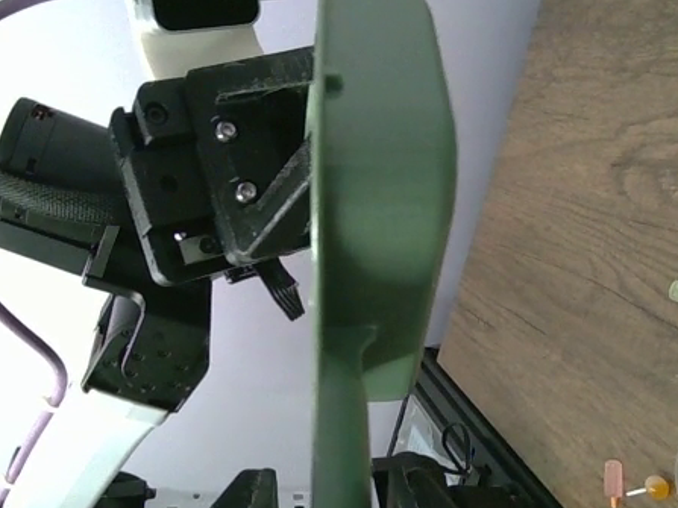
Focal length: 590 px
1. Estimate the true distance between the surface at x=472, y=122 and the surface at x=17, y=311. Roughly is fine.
Approx. 60 centimeters
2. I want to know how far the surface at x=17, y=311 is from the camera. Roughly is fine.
Approx. 69 centimeters
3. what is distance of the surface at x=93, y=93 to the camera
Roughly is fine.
Approx. 63 centimeters
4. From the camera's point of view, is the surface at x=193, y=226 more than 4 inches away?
Yes
